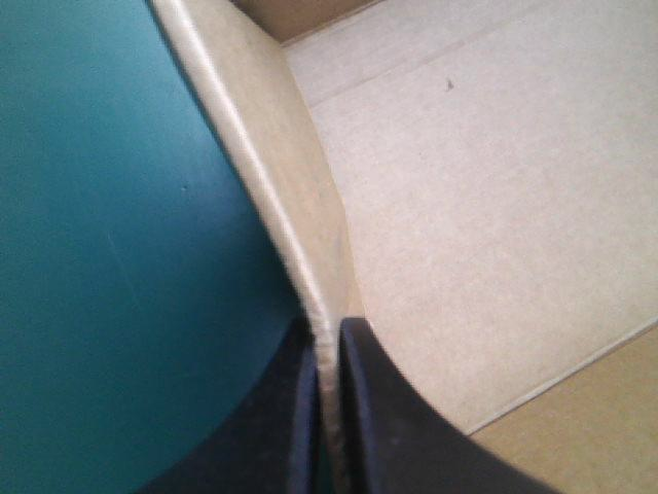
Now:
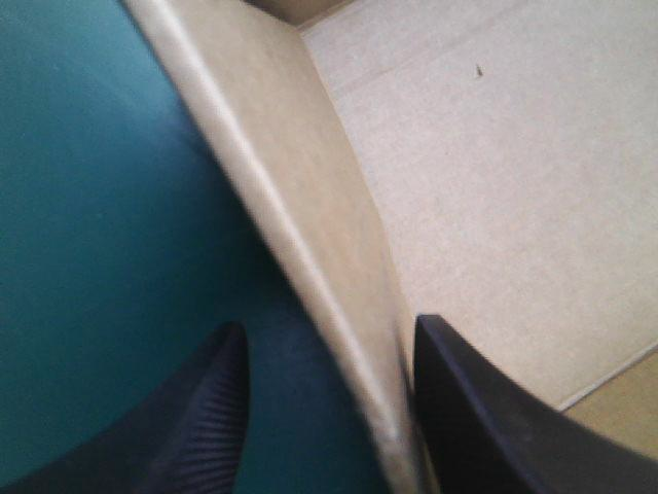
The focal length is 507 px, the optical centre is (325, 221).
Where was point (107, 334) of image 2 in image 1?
[186, 270]
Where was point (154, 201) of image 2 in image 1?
[225, 180]
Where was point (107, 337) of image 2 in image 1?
[185, 271]
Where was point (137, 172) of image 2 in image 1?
[216, 161]
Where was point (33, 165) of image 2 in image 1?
[151, 151]
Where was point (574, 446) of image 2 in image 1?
on the gripper
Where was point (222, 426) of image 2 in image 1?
on the gripper
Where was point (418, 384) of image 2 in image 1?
on the gripper
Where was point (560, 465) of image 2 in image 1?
on the gripper
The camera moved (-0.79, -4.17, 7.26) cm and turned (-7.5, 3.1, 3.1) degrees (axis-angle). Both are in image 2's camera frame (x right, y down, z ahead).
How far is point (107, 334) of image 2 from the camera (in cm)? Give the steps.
Same point in image 1: (186, 270)
Lens distortion: small
With the camera's turn undone = (186, 270) rotated by (7.5, -3.1, -3.1) degrees = (158, 212)
Parallax in y = 212 - 334 = -122 px
Pixels from centre = 212 - 221 = -9 px
Depth = (focal length * move down - pixels from centre * move ahead) / parallax = (507 * (-4.17) - (-9) * 7.26) / (-122) = (-2114.19 - (-65.34)) / (-122) = -2048.85 / (-122) = 16.8 cm
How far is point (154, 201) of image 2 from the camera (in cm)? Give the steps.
Same point in image 1: (225, 180)
Lens distortion: small
With the camera's turn undone = (225, 180) rotated by (7.5, -3.1, -3.1) degrees = (190, 118)
Parallax in y = 118 - 201 = -83 px
Pixels from centre = 118 - 221 = -103 px
Depth = (focal length * move down - pixels from centre * move ahead) / parallax = (507 * (-4.17) - (-103) * 7.26) / (-83) = (-2114.19 - (-747.78)) / (-83) = -1366.41 / (-83) = 16.5 cm
